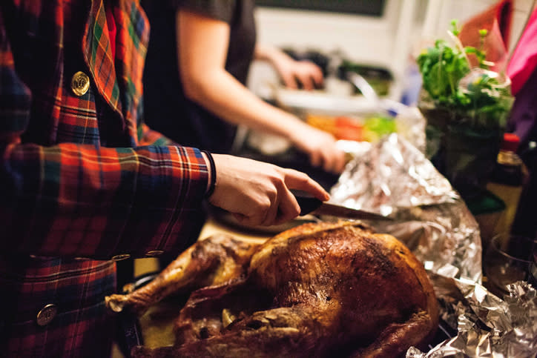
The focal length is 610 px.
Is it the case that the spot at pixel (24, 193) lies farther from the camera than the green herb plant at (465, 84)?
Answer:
No.
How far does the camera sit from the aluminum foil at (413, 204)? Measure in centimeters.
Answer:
116.7 centimeters.
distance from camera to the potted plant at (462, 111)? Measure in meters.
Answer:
1.140 meters.
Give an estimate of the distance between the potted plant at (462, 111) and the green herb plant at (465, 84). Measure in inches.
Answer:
1.9 inches.
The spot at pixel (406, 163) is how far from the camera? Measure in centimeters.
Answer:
123.9 centimeters.
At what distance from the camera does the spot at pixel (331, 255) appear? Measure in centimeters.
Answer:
101.7 centimeters.
